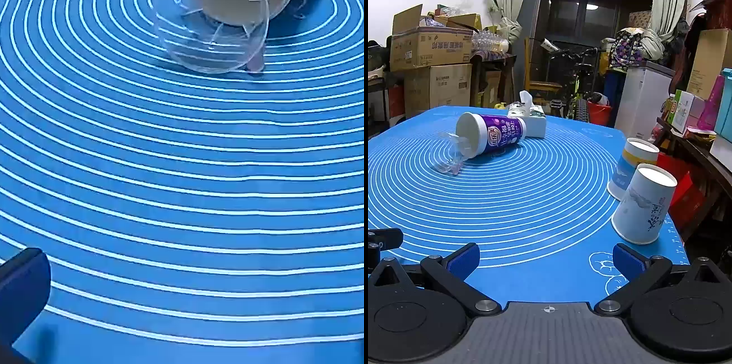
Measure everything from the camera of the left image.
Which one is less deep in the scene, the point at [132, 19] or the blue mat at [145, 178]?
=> The blue mat at [145, 178]
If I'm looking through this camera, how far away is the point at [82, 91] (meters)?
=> 0.265 meters
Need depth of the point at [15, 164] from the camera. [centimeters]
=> 22.3 centimeters
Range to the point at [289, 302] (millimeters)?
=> 170 millimeters
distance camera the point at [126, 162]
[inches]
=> 8.8 inches
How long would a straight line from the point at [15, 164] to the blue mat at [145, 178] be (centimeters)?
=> 5.9 centimeters
